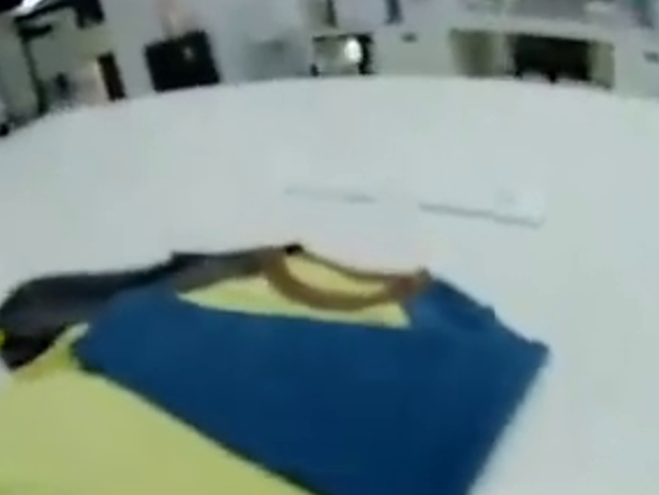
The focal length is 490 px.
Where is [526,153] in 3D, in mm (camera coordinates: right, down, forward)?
(232, -114, 537)

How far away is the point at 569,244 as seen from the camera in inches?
14.70

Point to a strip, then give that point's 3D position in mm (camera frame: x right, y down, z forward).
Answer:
(426, 200), at (95, -47, 472)

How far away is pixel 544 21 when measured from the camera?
1.879 m

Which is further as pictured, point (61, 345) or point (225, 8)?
point (225, 8)

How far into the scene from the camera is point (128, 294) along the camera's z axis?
0.394 m

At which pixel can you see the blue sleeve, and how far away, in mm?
(320, 382), 286 mm

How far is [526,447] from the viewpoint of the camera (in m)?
0.225

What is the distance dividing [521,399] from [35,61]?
592.2cm

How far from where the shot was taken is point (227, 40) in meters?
2.750

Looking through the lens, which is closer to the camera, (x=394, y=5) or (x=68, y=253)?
(x=68, y=253)

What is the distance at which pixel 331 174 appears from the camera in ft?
1.849

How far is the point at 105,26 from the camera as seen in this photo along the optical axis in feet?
9.376

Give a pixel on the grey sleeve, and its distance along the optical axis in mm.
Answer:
(77, 304), 401 mm

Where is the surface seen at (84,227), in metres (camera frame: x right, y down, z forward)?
(-0.314, -0.031, 0.573)

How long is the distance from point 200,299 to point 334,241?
0.128m

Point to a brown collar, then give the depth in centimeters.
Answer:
(283, 271), 39.6 centimeters

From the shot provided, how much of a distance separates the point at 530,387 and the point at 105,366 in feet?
0.950

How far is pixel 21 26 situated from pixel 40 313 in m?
5.735

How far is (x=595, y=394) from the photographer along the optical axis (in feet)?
0.799

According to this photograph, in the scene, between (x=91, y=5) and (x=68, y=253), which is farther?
(x=91, y=5)
